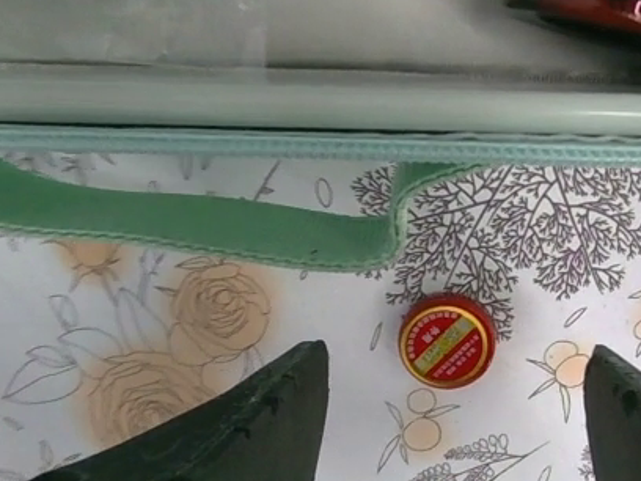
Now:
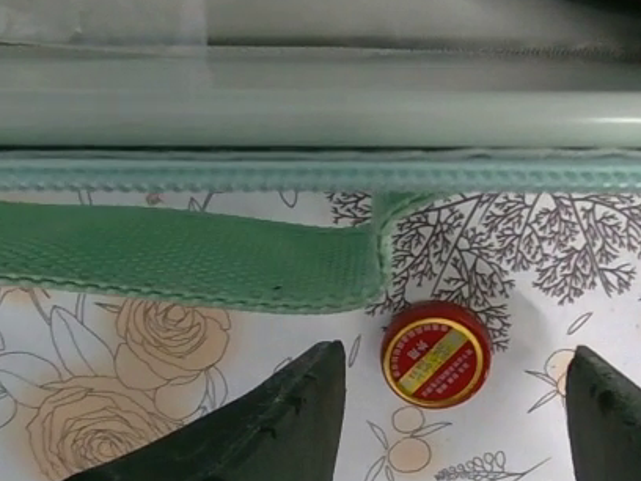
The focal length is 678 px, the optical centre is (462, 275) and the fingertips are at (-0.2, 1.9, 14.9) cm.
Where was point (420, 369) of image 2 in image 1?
[433, 351]
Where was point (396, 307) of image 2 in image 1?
[413, 298]
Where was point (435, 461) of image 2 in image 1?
[445, 441]
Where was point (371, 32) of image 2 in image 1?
[400, 59]
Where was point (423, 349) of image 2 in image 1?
[435, 334]
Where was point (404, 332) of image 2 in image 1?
[419, 318]
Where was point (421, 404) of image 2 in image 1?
[433, 385]
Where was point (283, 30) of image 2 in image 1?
[328, 56]
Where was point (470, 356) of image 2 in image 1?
[477, 341]
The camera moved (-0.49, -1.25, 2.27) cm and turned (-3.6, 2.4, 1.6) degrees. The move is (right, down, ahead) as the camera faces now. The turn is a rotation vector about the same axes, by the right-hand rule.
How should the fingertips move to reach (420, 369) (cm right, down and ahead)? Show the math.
Match in image 1: (433, 351)
Lens distortion: small
Corrected for the turn = (433, 351) rotated by (3.6, -2.4, -1.6) degrees = (406, 309)
Shift in y = 309 - 369 = -60 px
Pixels from centre = 309 - 275 = 34 px
Depth = (focal length * move down - pixels from centre * move ahead) / shift = (678 * (-1.25) - 34 * 2.27) / (-60) = (-847.5 - 77.18) / (-60) = -924.68 / (-60) = 15.4 cm
Right of the camera = (x - centre x) * depth / focal length = (420 - 462) * 15.4 / 678 = -1.0 cm
Down from the camera = (y - centre y) * depth / focal length = (369 - 275) * 15.4 / 678 = 2.1 cm
Offset = (right, down, depth) - fingertips = (-1.0, 2.1, 15.4) - (-0.2, 1.9, 14.9) = (-0.8, 0.2, 0.5) cm
Between the fingers? yes
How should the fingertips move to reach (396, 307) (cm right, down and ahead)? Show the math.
Match in image 1: (413, 298)
Lens distortion: small
Corrected for the turn = (413, 298) rotated by (3.6, -2.4, -1.6) degrees = (384, 257)
Shift in y = 257 - 307 = -50 px
Pixels from centre = 257 - 275 = -18 px
Depth = (focal length * move down - pixels from centre * move ahead) / shift = (678 * (-1.25) - (-18) * 2.27) / (-50) = (-847.5 - (-40.86)) / (-50) = -806.64 / (-50) = 16.1 cm
Right of the camera = (x - centre x) * depth / focal length = (396 - 462) * 16.1 / 678 = -1.6 cm
Down from the camera = (y - centre y) * depth / focal length = (307 - 275) * 16.1 / 678 = 0.8 cm
Offset = (right, down, depth) - fingertips = (-1.6, 0.8, 16.1) - (-0.2, 1.9, 14.9) = (-1.4, -1.1, 1.2) cm
Between the fingers? no
